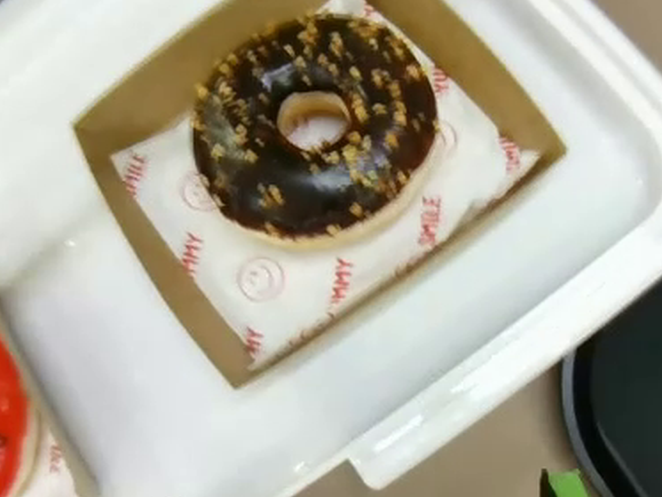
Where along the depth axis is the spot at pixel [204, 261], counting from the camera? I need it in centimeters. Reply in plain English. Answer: That's 25.0 cm.
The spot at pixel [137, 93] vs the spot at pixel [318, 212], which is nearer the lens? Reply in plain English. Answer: The spot at pixel [318, 212] is nearer the lens.
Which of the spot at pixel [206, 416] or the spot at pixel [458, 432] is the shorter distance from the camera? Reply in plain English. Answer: The spot at pixel [458, 432] is in front.
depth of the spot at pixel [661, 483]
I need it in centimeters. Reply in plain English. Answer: Close to 21.3 cm.
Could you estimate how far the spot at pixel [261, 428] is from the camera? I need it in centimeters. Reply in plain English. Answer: Roughly 23.7 cm from the viewpoint.
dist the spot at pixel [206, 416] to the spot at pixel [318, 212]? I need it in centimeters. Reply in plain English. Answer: roughly 9.2 cm
